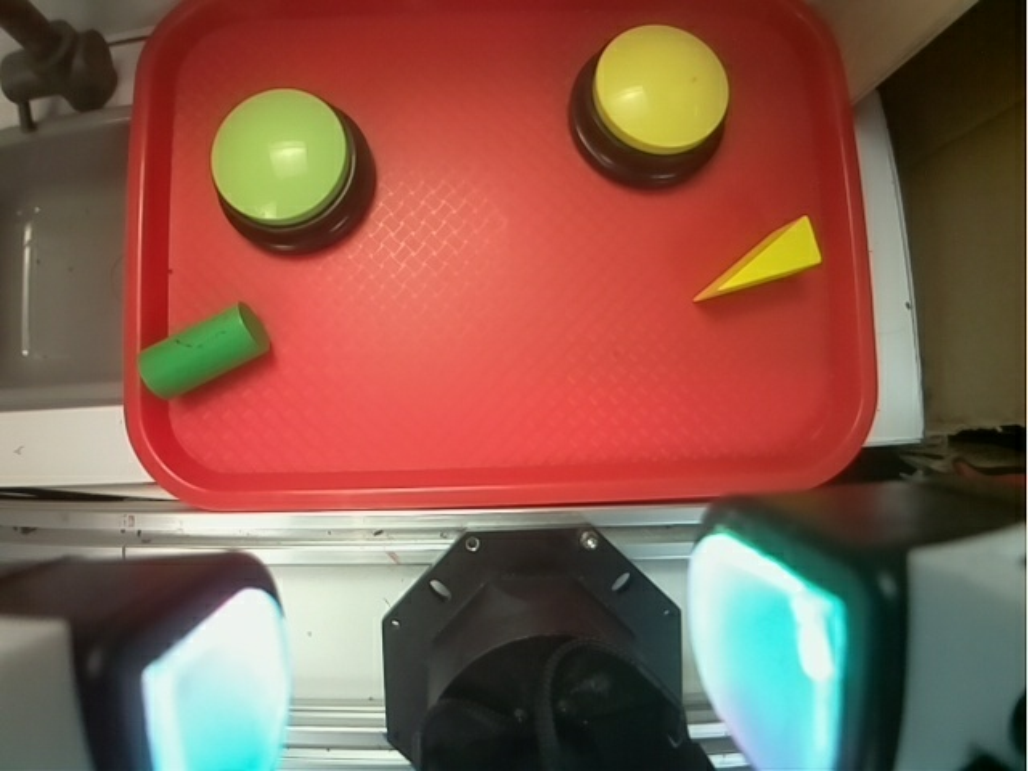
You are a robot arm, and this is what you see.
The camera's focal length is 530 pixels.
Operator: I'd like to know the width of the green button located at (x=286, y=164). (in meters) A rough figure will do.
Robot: About 0.08 m across.
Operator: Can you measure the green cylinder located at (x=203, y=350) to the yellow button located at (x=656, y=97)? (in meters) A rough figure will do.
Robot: Around 0.26 m.
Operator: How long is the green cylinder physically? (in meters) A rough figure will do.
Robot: It's about 0.06 m long.
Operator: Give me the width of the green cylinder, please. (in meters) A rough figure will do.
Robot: Maybe 0.03 m.
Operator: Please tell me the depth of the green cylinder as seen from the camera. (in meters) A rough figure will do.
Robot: Roughly 0.26 m from the viewpoint.
